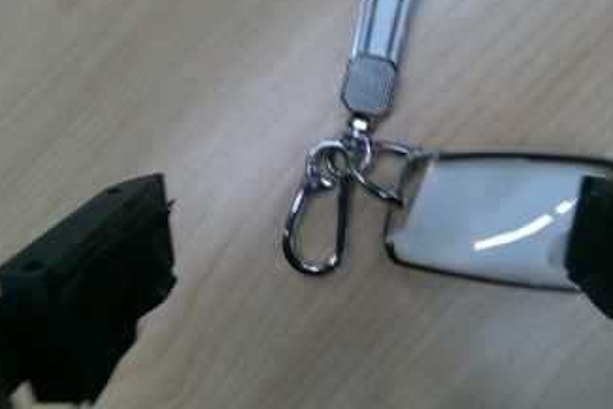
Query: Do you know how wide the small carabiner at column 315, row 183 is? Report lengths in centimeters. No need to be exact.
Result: 2 centimeters
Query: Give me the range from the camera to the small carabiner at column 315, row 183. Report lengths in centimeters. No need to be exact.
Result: 14 centimeters
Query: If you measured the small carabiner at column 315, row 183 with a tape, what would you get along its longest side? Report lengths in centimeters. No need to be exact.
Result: 4 centimeters
